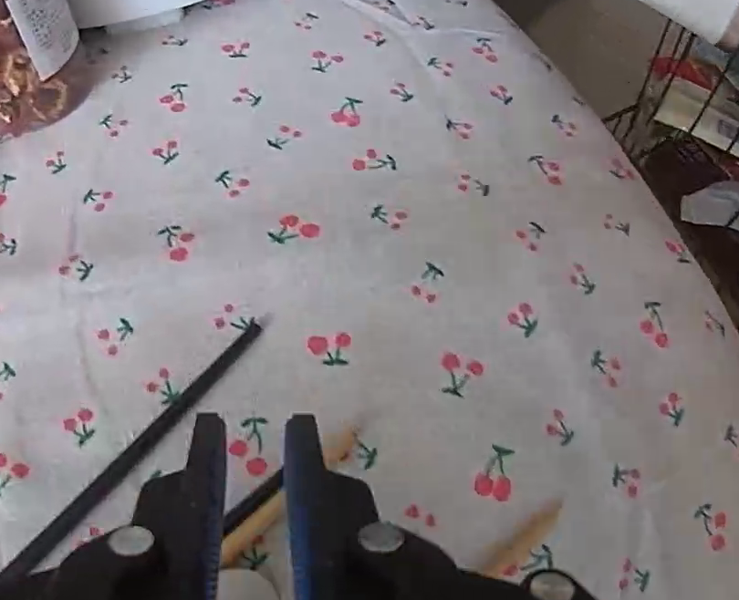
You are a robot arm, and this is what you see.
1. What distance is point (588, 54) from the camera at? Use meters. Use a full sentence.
Seen from the camera, point (588, 54) lies at a depth of 0.754 m.
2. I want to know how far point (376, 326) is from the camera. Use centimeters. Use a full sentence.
In this image, the depth of point (376, 326) is roughly 18.3 cm.
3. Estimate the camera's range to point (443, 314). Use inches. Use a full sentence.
Seen from the camera, point (443, 314) lies at a depth of 7.4 in.
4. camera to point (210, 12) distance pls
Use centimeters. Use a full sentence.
From the viewpoint of this photo, point (210, 12) is 25.1 cm away.
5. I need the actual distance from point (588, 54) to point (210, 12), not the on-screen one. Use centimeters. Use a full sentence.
In the real scene, point (588, 54) and point (210, 12) are separated by 69.2 cm, point to point.
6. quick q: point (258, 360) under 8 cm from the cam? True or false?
false
